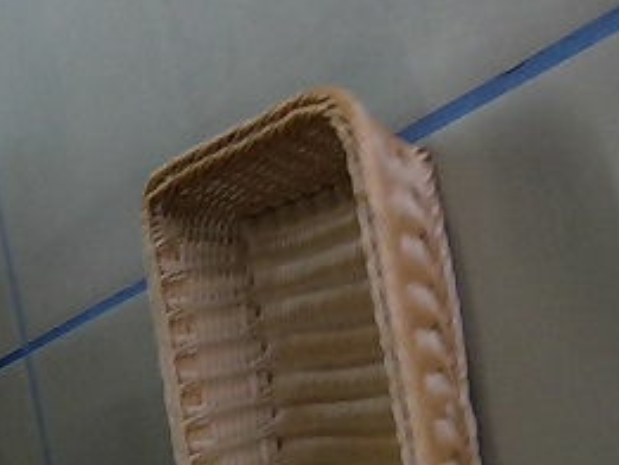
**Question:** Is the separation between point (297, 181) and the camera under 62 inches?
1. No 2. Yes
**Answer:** 2.

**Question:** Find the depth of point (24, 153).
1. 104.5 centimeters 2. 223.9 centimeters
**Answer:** 1.

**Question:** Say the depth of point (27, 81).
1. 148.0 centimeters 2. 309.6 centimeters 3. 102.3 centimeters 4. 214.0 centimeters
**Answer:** 3.

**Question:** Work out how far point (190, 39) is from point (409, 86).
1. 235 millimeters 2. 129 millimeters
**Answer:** 1.

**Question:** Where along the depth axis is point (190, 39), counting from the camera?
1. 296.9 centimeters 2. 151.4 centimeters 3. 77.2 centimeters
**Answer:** 3.

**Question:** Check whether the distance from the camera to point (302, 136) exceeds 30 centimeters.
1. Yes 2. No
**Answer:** 1.

